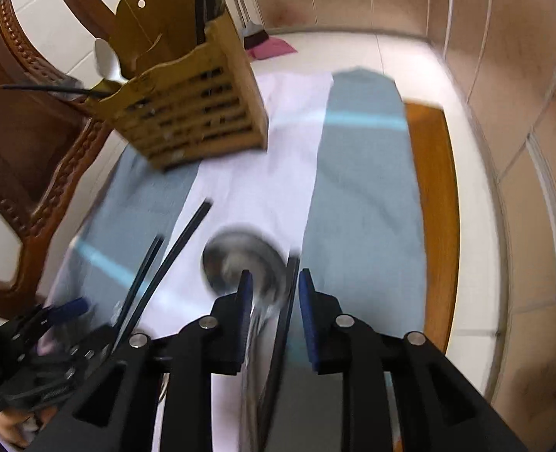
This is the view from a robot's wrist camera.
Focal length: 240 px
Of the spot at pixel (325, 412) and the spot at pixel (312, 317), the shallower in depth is the spot at pixel (312, 317).
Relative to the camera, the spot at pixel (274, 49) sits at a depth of 44.1 inches.
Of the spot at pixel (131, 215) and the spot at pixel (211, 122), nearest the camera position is the spot at pixel (211, 122).
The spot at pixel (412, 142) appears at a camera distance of 7.6 inches.
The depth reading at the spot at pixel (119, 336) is 7.0 inches.
